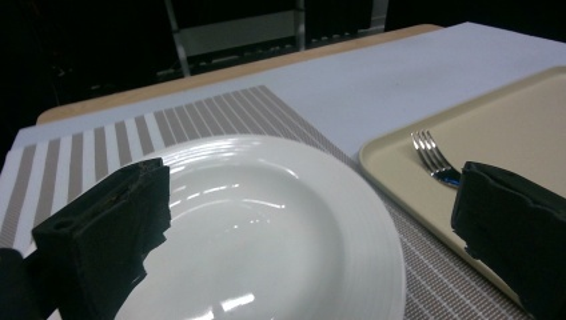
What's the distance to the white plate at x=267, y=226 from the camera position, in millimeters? 207 millimeters
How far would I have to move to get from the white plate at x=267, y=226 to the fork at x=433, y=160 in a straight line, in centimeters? 15.9 centimeters
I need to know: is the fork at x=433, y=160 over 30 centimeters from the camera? no
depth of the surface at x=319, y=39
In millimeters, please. 2290 millimeters
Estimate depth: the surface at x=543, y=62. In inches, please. 17.0 inches
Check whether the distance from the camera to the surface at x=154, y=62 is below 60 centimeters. no
